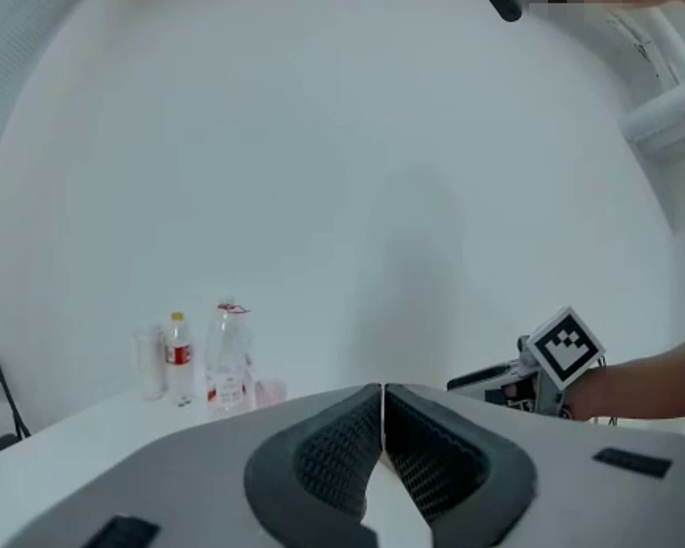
(1) Camera distance of pixel column 539, row 122 in meters?
Solution: Close to 0.608 m.
(2) Compute the depth of pixel column 309, row 126 in camera coordinates. [meters]
Solution: Pixel column 309, row 126 sits about 0.615 m away.
(3) At what distance from the camera does pixel column 419, row 99 appear in meters?
Solution: Looks like 0.613 m.
(4) How far does pixel column 381, row 129 sit from pixel column 544, row 238 in meters?
Solution: Estimated: 0.616 m.
(5) Check: pixel column 544, row 238 nearer than 0.46 m to camera? (yes/no)
Solution: no
